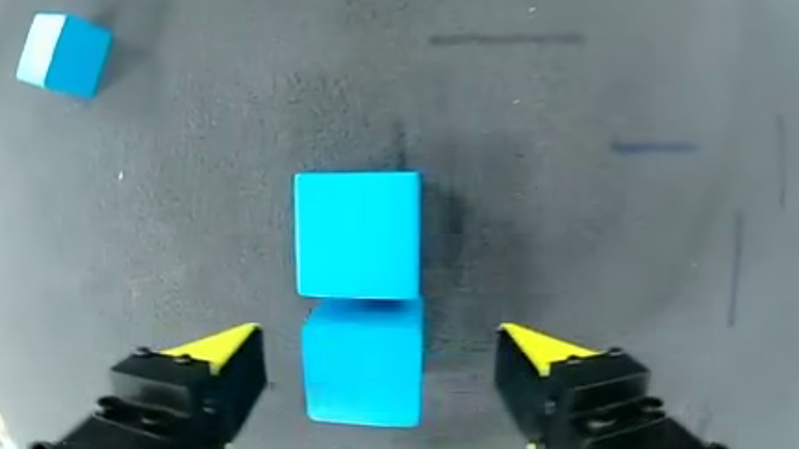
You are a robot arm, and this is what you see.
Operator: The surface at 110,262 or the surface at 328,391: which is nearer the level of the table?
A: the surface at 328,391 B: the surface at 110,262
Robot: B: the surface at 110,262
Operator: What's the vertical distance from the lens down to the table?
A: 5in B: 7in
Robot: A: 5in
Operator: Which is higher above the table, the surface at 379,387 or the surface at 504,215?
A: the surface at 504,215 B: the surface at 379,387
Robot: B: the surface at 379,387
